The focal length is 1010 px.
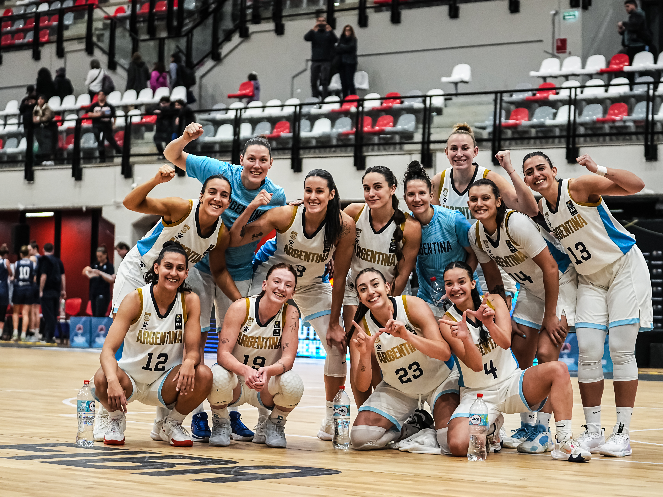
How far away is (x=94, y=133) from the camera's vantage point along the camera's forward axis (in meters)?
20.5

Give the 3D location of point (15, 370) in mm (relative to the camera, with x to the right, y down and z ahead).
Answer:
(-4018, 1555, 12984)

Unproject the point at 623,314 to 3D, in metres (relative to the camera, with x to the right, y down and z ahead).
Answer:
(1.79, 0.40, 6.16)

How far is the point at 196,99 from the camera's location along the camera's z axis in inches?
903

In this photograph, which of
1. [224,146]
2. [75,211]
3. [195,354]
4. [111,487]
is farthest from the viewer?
[75,211]

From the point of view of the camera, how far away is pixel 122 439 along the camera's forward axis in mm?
6243

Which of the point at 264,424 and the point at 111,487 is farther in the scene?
the point at 264,424

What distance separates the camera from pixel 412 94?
1907 cm

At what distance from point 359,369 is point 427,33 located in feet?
49.6

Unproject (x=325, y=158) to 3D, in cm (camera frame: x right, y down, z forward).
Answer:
(-9, -156, 1749)

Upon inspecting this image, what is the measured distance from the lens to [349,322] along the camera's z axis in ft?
22.4

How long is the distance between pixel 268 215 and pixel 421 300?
3.79 ft

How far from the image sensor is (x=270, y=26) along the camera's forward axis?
2248 cm

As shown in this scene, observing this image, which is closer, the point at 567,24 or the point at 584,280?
the point at 584,280

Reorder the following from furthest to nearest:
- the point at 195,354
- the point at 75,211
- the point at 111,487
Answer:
the point at 75,211, the point at 195,354, the point at 111,487

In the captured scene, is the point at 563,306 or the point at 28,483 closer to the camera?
the point at 28,483

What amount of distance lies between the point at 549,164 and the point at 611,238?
1.99ft

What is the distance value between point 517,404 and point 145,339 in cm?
233

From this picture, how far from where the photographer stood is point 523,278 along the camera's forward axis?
647 centimetres

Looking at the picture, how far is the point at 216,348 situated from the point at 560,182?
409 inches

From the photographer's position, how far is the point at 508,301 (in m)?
6.62

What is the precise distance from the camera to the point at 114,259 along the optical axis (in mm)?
22289

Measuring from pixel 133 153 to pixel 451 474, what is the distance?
50.7 ft
